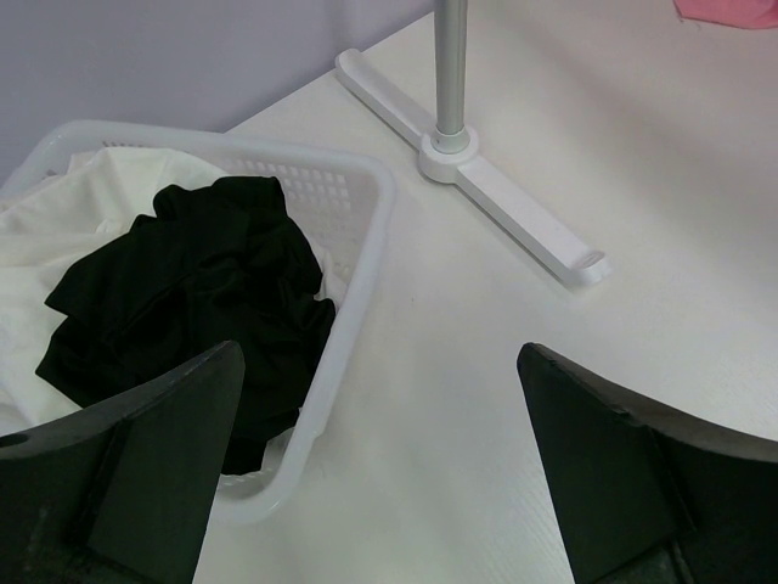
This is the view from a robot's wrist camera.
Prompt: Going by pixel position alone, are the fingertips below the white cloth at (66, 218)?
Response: Yes.

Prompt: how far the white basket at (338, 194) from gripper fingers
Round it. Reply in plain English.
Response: The Euclidean distance from the gripper fingertips to the white basket is 26 cm.

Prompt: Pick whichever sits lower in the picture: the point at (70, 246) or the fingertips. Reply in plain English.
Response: In the picture, the fingertips appear lower than the point at (70, 246).

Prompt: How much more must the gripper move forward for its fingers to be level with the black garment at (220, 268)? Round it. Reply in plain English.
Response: The fingertips would draw level with the black garment after a forward move of 13 cm.

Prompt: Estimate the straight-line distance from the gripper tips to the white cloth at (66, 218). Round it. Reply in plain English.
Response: Distance from the claw tips to the white cloth at (66, 218) is estimated at 33 cm.

